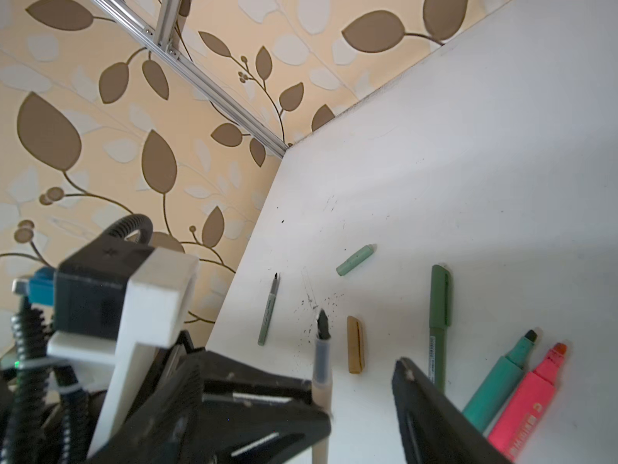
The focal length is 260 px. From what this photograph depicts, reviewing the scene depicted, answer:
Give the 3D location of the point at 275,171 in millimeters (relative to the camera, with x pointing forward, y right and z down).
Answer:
(852, -111, -186)

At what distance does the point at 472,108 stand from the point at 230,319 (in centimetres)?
54.5

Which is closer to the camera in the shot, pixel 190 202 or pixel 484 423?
pixel 484 423

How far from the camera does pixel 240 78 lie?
0.67 metres

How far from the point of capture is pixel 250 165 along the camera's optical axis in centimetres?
79.1

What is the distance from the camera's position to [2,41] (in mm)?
463

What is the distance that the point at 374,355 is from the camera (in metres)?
0.28

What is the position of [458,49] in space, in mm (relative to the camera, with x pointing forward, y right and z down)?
(415, 231, -265)

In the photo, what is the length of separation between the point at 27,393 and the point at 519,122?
419mm

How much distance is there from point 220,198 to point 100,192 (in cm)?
27.5

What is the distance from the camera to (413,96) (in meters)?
0.44

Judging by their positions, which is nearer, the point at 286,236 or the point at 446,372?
the point at 446,372

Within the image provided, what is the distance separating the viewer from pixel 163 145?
63.7cm

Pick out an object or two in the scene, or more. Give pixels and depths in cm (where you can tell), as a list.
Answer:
- grey-green pen (269, 311): 45.5 cm
- tan pen (321, 369)

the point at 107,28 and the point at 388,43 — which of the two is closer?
the point at 388,43

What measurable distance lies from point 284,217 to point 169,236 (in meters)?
0.30

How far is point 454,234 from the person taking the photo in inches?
11.01

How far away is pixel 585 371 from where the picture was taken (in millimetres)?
177
